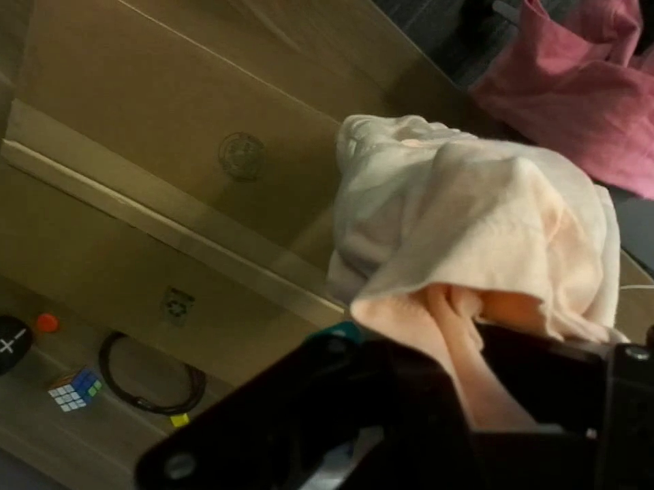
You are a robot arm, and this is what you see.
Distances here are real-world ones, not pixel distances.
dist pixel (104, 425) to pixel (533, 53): 108.0 centimeters
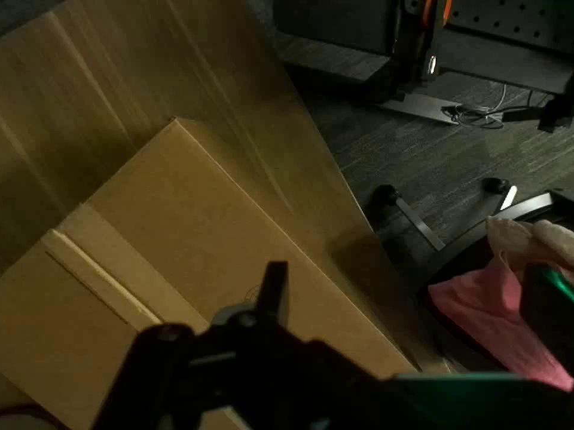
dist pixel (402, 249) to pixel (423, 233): 17.1 centimeters
